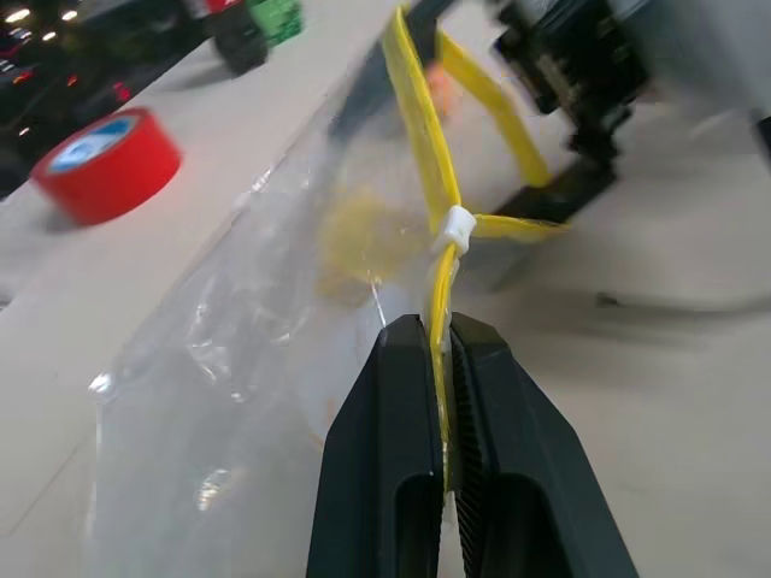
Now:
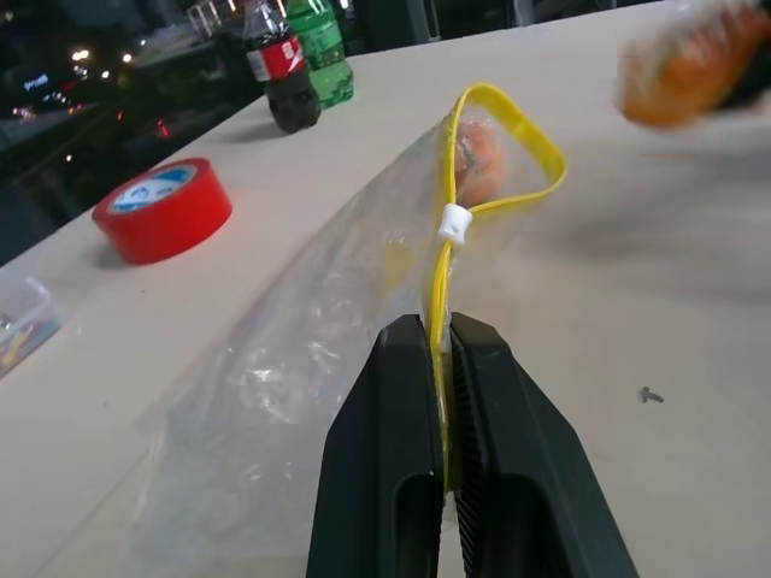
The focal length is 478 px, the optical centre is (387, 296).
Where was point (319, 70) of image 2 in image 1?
[262, 3]
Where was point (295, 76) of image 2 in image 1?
[234, 10]
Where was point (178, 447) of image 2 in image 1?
[127, 408]
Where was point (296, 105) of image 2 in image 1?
[241, 43]
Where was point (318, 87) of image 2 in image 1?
[263, 22]
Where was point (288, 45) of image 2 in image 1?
out of view
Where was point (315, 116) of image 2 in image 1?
[262, 53]
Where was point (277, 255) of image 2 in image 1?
[227, 203]
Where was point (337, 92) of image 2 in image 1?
[285, 25]
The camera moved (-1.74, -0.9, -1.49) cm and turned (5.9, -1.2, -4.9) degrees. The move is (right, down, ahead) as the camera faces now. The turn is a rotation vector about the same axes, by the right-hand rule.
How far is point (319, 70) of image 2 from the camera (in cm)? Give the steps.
Match in image 1: (262, 3)
Lens distortion: too large to triangulate
Estimated depth ≈ 55.0 cm
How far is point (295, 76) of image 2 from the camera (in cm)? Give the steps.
Match in image 1: (234, 10)
Lens distortion: too large to triangulate
Estimated depth ≈ 50.9 cm
